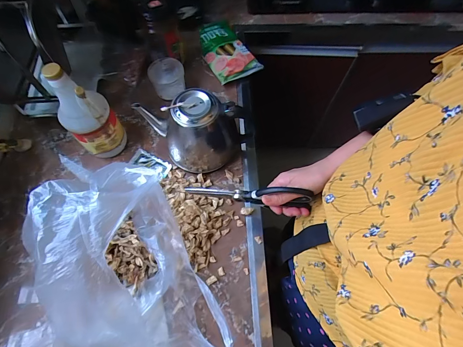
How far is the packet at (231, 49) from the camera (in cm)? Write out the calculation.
Endpoints: (206, 24), (244, 77)
Real size: about 17.1 cm
Size in the image = sqrt((244 - 206)^2 + (77 - 24)^2) = 65 px
Focal length: about 270 px
Depth = focal length * real size / size in the image = 270 * 17.1 / 65 = 71.0 cm
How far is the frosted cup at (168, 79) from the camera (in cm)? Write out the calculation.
Endpoints: (167, 57), (167, 100)
Real size: about 10.3 cm
Size in the image = 100 - 57 = 43 px
Depth = focal length * real size / size in the image = 270 * 10.3 / 43 = 64.7 cm
